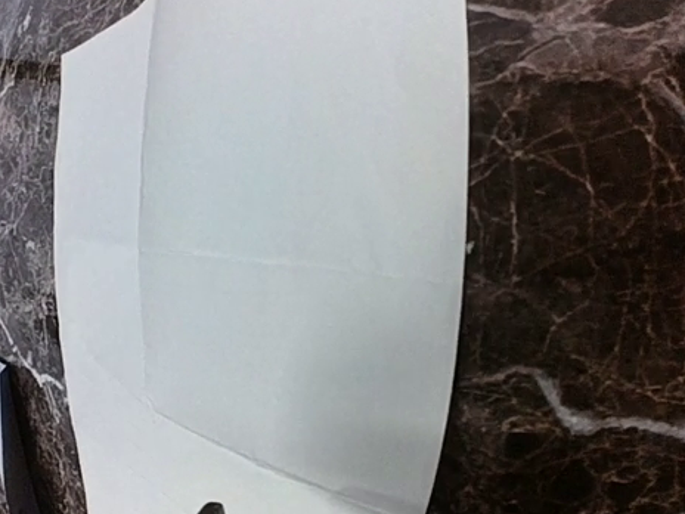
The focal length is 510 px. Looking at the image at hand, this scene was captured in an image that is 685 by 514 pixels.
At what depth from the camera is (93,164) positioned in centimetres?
17.3

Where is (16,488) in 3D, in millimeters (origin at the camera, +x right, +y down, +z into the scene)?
(-212, 151, 259)

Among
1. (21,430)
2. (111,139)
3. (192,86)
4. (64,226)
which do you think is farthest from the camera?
(21,430)

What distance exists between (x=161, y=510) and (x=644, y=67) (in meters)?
0.194

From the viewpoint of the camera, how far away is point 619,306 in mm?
72

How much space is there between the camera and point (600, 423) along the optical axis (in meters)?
0.074

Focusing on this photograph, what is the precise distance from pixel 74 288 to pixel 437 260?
0.165 m

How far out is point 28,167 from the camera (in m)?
0.224

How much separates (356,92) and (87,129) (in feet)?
0.420

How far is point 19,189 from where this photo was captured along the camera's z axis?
0.773ft

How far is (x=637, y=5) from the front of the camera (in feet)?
0.212

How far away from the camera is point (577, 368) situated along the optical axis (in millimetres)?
76

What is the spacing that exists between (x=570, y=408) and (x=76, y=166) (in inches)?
7.56

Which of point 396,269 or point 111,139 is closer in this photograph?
point 396,269

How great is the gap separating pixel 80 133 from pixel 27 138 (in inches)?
2.97

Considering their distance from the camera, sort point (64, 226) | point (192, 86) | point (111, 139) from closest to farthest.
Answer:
1. point (192, 86)
2. point (111, 139)
3. point (64, 226)

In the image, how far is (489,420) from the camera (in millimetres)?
87

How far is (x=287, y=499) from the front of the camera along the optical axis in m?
0.120

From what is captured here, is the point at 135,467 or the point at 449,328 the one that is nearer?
the point at 449,328

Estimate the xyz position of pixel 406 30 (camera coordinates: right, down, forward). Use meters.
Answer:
(0.013, -0.044, 0.091)

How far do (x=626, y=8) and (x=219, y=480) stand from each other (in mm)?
152

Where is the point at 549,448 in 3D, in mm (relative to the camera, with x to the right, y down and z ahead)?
(37, 33, 79)

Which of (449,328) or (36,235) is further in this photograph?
(36,235)
